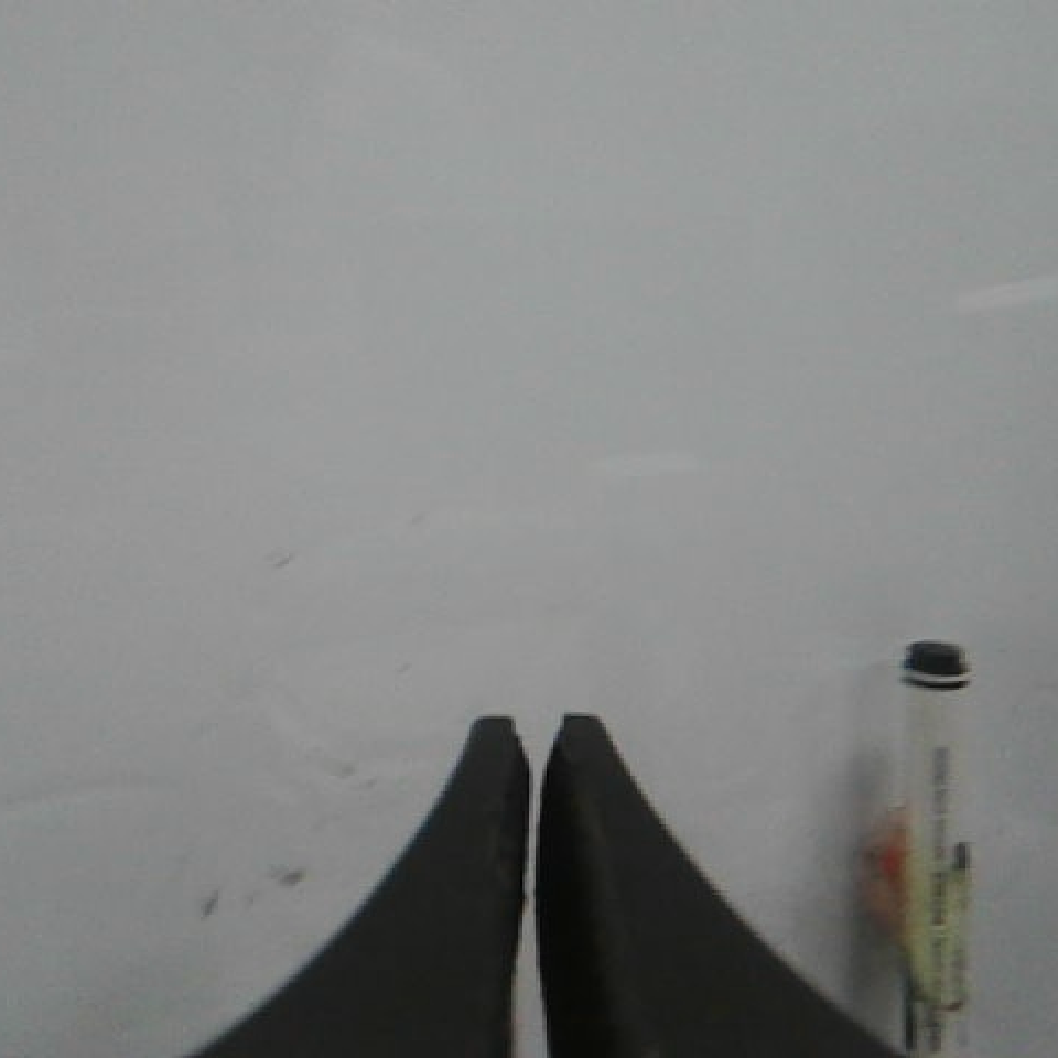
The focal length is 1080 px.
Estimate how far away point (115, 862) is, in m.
0.225
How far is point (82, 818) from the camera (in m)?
0.222
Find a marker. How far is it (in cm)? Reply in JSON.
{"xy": [935, 666], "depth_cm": 27.2}
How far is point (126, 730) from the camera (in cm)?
22.3
